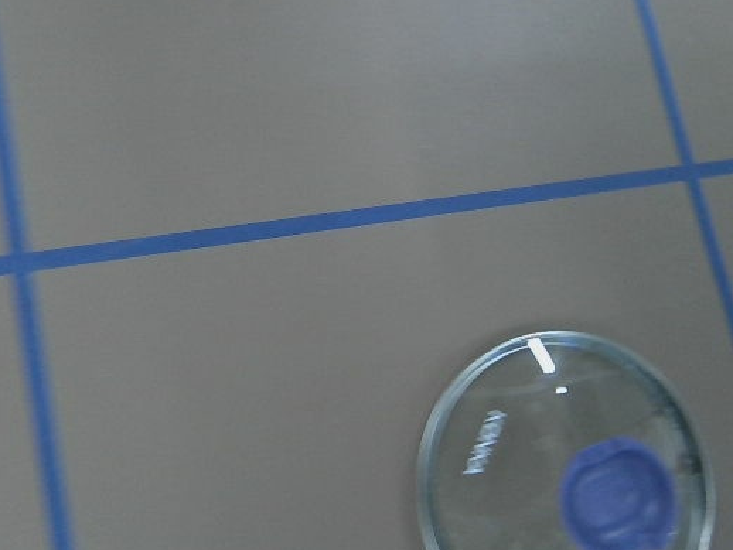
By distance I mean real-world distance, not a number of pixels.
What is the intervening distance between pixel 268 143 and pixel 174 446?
0.174m

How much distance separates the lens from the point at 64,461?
0.328 metres

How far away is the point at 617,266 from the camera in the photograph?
1.340 ft

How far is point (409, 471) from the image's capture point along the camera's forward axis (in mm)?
362

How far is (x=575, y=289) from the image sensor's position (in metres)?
0.400

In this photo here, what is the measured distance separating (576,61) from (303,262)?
0.224 meters

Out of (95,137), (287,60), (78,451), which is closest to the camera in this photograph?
(78,451)

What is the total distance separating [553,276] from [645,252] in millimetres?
65

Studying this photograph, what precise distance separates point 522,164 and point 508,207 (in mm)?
29

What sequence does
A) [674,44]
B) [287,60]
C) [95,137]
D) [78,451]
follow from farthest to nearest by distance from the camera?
[674,44] → [287,60] → [95,137] → [78,451]

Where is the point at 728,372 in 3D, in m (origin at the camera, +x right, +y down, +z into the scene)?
(0.223, 0.060, 0.411)

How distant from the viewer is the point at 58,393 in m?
0.333

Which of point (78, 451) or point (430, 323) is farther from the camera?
point (430, 323)

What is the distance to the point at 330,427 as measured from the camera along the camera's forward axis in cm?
35.8

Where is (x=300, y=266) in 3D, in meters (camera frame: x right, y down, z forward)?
(-0.037, -0.005, 0.369)

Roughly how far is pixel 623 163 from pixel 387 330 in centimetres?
18.9

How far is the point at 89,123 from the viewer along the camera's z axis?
0.358 metres

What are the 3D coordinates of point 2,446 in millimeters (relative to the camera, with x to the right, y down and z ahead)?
(-182, 86, 324)

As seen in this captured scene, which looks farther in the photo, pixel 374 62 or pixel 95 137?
pixel 374 62

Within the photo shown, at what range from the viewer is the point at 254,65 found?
0.383 m

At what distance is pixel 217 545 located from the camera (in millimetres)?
337

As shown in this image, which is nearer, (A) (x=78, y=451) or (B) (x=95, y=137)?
(A) (x=78, y=451)

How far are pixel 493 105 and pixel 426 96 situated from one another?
1.69 inches
